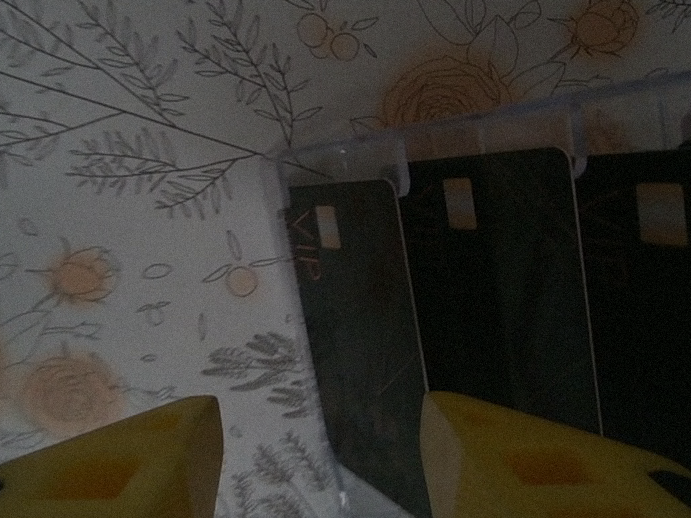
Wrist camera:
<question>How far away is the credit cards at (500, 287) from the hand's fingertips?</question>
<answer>roughly 0.043 m</answer>
